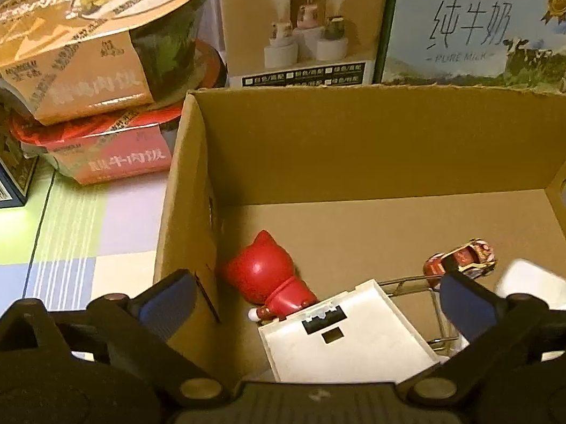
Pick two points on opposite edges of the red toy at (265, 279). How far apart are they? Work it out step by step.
Actual size ≈ 5.6 cm
Endpoints: (245, 248), (289, 315)
Size in pixels = √((289 − 245)² + (315 − 248)²) = 80 px
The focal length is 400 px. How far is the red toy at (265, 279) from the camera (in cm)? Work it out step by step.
Depth = focal length × actual size ÷ size in pixels = 400 × 5.6 ÷ 80 = 28.0 cm
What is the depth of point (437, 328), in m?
0.286
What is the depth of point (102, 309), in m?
0.086
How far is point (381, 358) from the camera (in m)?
0.220
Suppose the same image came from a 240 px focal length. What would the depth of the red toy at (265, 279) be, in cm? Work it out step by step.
Depth = focal length × actual size ÷ size in pixels = 240 × 5.6 ÷ 80 = 16.8 cm
